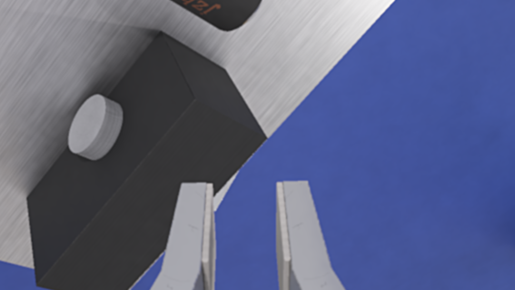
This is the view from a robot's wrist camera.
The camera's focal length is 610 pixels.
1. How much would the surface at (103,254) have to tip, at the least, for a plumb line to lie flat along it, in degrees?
90 deg.
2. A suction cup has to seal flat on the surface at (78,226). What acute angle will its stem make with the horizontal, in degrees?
1 deg.
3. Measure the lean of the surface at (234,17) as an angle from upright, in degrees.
69 deg.
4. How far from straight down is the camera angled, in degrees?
46 deg.
